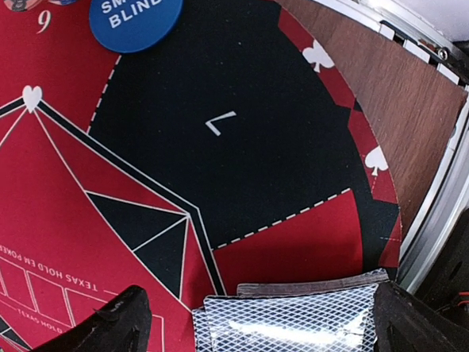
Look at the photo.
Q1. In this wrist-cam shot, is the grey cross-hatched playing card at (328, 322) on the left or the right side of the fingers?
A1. Right

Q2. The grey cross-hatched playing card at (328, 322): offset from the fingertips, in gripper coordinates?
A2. 0.033 m to the right, 0.029 m down and 0.008 m forward

